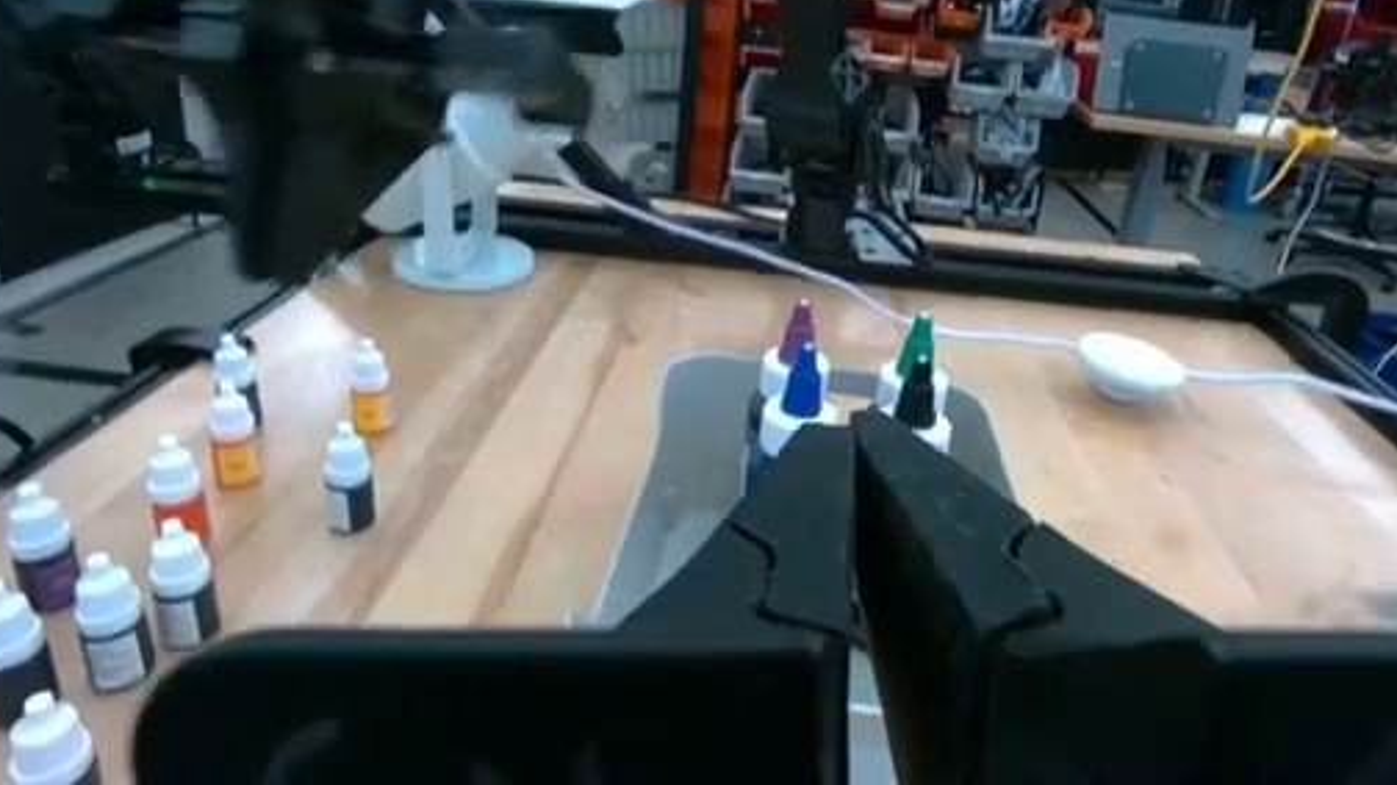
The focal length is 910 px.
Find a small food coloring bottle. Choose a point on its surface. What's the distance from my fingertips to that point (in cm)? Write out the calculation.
Where the fingertips would meet: at (847, 444), depth ≈ 10.9 cm
Small food coloring bottle: at (40, 531), depth ≈ 32.2 cm
Forward = object depth - fingertip depth = 32.2 - 10.9 = 21.3 cm
Right of the fingertips ≈ -27.0 cm
Down from the fingertips ≈ 6.8 cm
Total distance = √(forward² + right² + down²) = √(21.3² + (-27.0)² + 6.8²) = 35.1 cm
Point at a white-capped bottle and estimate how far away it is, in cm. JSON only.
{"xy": [106, 608], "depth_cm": 29.3}
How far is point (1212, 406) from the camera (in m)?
0.579
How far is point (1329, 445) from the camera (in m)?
0.544
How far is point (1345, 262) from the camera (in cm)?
337.6
